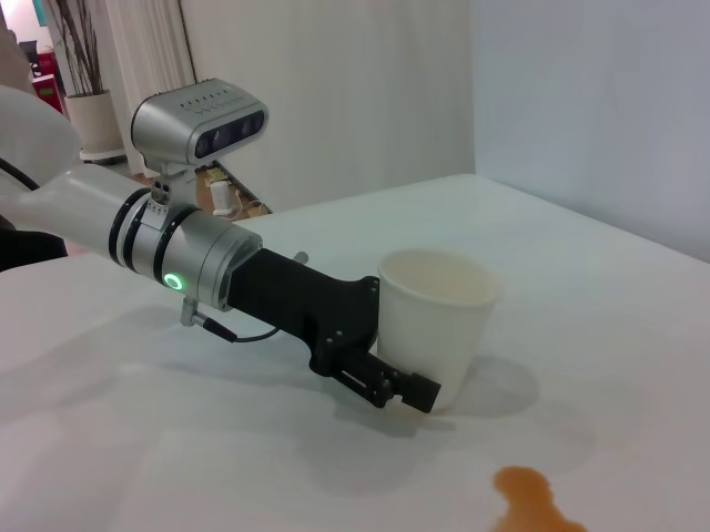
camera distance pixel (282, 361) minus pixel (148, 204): 8 cm
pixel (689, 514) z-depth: 32 cm
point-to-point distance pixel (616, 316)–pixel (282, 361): 25 cm
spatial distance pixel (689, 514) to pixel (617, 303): 22 cm
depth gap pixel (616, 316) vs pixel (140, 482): 11 cm
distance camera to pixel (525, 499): 34 cm
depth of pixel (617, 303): 51 cm
